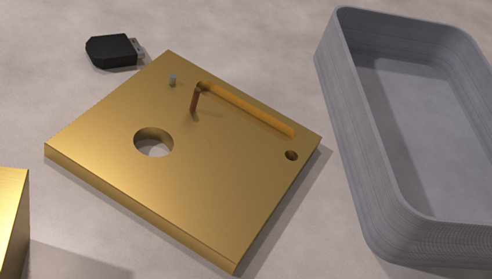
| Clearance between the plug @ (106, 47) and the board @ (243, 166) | 11mm |
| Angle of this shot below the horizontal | 43 degrees |
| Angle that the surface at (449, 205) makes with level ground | 0 degrees |
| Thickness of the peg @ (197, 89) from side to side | 5mm |
